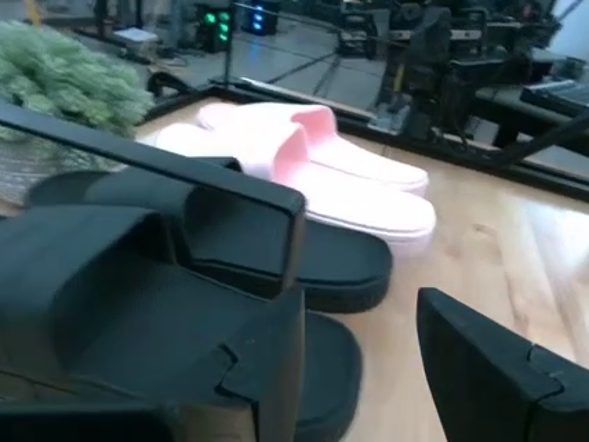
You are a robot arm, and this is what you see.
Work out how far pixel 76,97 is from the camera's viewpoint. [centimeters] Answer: 35.2
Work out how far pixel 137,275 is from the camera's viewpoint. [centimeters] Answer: 22.8
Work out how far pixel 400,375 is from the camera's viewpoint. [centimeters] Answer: 30.6
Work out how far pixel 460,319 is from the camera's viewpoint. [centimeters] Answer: 8.3
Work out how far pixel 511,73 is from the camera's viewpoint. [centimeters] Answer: 104.6
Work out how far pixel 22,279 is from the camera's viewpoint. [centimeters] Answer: 17.2
